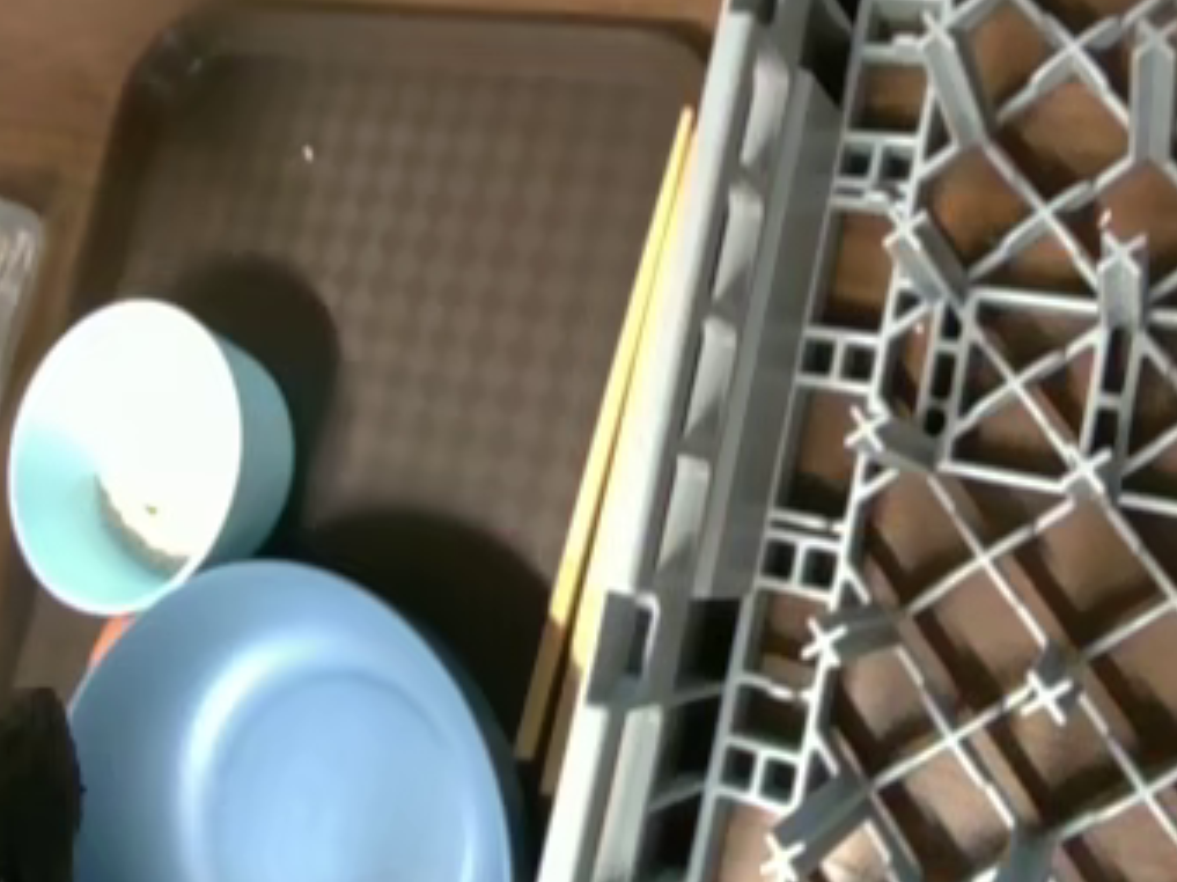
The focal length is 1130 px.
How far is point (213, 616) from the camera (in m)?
0.416
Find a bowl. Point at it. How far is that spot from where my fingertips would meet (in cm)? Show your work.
Where the fingertips would meet: pixel (663, 783), depth ≈ 9.5 cm
Bowl: pixel (147, 463), depth ≈ 46.5 cm
Forward = object depth - fingertip depth = 46.5 - 9.5 = 37.0 cm
Right of the fingertips ≈ -21.4 cm
Down from the fingertips ≈ 0.4 cm
Total distance = sqrt(forward^2 + right^2 + down^2) = sqrt(37.0^2 + (-21.4)^2 + 0.4^2) = 42.7 cm
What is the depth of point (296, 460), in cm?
45.5
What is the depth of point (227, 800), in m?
0.437
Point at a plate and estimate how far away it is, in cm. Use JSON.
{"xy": [286, 751], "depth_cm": 43.0}
